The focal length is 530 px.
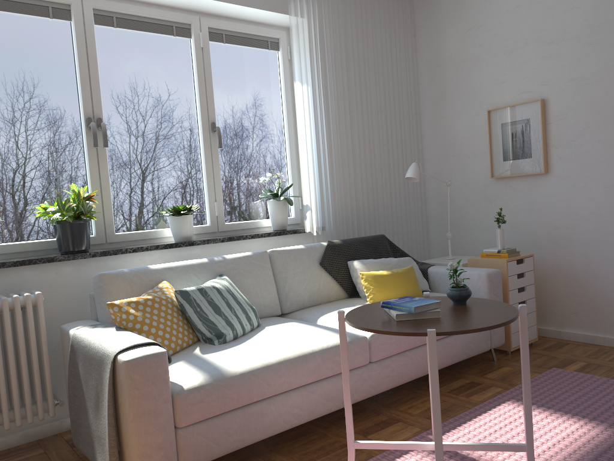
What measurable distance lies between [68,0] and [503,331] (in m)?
3.31

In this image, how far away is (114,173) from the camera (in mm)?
3262

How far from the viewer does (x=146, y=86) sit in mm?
3386

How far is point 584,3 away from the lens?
11.5 feet

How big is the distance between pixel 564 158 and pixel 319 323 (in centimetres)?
212

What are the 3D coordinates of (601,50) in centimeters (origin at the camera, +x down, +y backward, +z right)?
(-123, -345, 191)

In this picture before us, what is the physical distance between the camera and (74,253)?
2888 mm

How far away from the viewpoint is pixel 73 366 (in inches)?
94.0

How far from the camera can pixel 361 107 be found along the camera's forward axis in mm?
4079

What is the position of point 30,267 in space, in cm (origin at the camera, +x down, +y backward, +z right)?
(14, -275, -143)

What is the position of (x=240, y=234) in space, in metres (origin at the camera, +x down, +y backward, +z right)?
(-0.04, -3.68, -0.46)

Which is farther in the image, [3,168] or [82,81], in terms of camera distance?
[82,81]

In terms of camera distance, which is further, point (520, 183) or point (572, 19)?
point (520, 183)

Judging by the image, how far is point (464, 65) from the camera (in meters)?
4.25

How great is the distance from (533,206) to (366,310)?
2.40 metres

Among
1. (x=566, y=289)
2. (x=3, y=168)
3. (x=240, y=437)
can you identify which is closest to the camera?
(x=240, y=437)

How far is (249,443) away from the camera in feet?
7.33

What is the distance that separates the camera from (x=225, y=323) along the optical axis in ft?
8.54

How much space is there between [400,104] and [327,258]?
1.66 m

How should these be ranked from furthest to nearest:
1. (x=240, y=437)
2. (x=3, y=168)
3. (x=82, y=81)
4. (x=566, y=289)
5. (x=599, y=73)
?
(x=566, y=289)
(x=599, y=73)
(x=82, y=81)
(x=3, y=168)
(x=240, y=437)

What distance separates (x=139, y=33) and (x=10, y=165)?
115 centimetres

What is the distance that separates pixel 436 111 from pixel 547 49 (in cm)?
102
